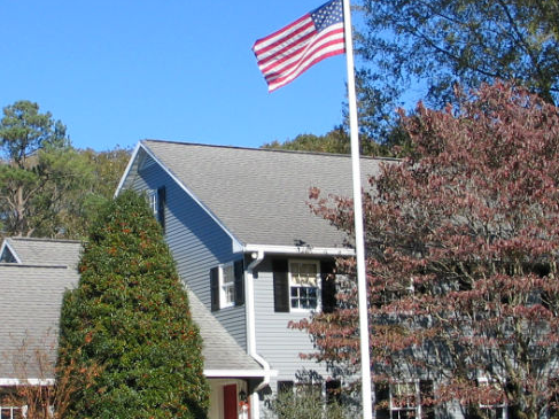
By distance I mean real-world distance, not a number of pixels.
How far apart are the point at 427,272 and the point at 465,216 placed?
4.02 feet

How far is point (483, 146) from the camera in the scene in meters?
20.0

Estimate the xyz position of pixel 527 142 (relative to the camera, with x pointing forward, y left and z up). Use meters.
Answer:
(19.70, -4.15, 1.11)

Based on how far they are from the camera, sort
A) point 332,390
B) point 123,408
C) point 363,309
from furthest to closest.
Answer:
point 332,390, point 123,408, point 363,309

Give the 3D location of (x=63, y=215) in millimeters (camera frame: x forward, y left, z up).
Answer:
(45847, 8774, -233)

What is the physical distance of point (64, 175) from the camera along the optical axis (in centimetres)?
4569

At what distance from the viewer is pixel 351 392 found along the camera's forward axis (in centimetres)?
2153

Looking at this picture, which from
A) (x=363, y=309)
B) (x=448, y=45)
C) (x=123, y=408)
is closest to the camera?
(x=363, y=309)

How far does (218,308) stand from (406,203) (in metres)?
5.29

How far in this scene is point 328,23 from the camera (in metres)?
15.4

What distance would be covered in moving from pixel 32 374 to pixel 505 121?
9364mm

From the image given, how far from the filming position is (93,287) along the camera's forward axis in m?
19.0

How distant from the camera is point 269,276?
22781 mm

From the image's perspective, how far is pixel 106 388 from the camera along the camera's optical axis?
1826 centimetres

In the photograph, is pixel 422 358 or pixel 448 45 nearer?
pixel 422 358

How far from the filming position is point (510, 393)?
20856 millimetres

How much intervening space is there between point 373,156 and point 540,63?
15.2ft

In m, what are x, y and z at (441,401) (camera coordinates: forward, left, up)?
(19.83, -2.77, -3.30)

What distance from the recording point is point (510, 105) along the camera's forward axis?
20.5 meters

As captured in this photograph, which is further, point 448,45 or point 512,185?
point 448,45

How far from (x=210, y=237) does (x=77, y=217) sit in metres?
22.9

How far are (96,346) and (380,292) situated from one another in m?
5.37

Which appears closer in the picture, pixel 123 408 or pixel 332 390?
pixel 123 408
